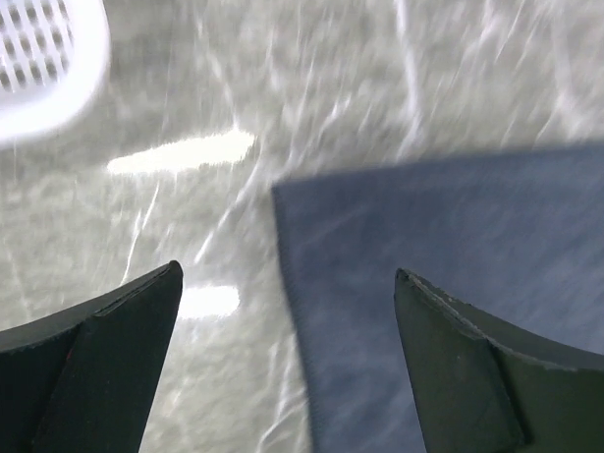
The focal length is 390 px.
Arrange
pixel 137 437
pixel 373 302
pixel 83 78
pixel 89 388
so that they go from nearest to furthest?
pixel 89 388 < pixel 137 437 < pixel 83 78 < pixel 373 302

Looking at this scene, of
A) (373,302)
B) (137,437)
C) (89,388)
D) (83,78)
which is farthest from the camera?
(373,302)

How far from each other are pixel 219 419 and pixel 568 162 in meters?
0.324

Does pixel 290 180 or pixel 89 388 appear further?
pixel 290 180

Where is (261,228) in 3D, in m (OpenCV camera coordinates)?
(-0.028, 0.001, 0.269)

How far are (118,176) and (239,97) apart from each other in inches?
3.77

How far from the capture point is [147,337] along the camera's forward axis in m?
0.117

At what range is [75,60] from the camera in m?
0.237

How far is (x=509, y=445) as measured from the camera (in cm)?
6.9

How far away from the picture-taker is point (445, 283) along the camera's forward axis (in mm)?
285

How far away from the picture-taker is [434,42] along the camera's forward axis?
0.257m

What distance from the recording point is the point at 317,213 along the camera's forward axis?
27.0 cm

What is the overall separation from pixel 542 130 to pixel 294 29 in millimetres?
189

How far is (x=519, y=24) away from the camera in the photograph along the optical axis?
0.853 feet

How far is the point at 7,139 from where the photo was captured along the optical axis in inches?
9.60

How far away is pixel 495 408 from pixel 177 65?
25.1cm

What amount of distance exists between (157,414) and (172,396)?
19 mm

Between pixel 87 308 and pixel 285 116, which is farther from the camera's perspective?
pixel 285 116

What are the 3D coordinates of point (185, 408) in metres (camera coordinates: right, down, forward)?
(-0.089, 0.138, 0.289)

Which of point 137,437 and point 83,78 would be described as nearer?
point 137,437

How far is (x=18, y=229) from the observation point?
25.5 cm

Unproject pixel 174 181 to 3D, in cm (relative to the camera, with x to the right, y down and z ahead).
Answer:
(-8.6, -3.0, 25.9)
